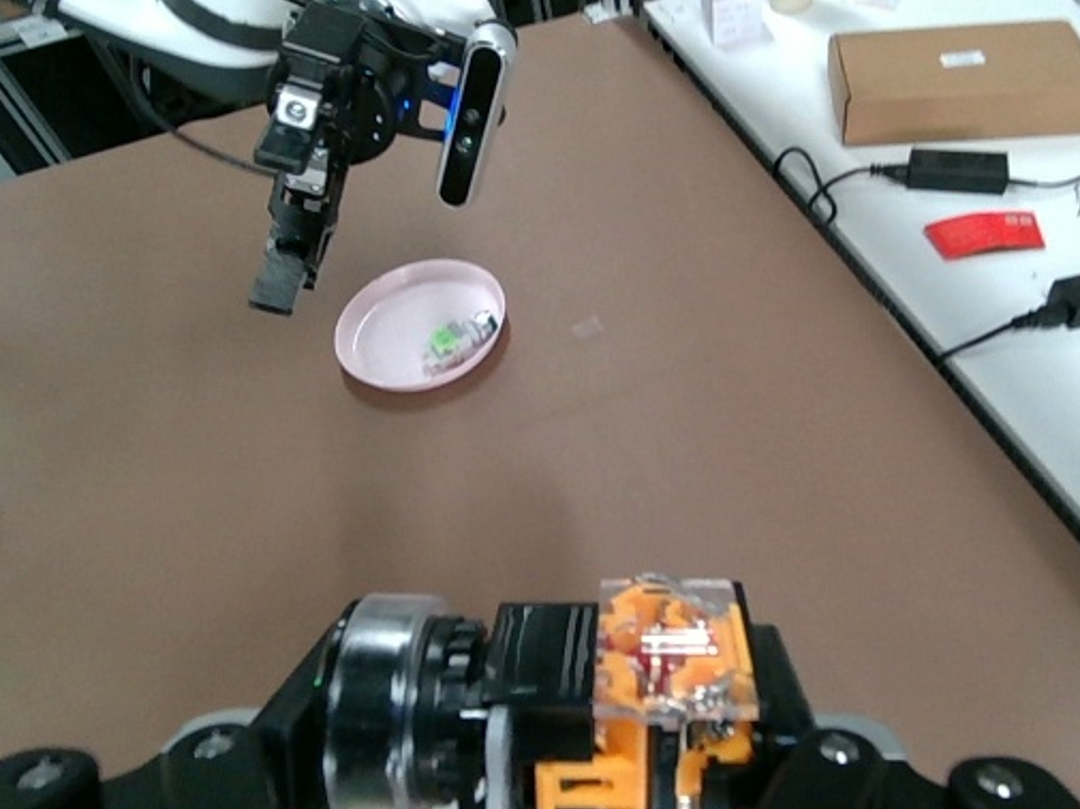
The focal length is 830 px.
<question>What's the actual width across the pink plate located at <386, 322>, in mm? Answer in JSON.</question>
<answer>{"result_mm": 184}</answer>
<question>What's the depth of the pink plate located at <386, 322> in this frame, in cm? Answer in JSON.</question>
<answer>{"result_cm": 89.6}</answer>
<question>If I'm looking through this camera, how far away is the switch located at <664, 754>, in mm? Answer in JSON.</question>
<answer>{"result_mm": 118}</answer>
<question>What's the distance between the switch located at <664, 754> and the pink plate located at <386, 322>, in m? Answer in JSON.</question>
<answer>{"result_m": 0.824}</answer>
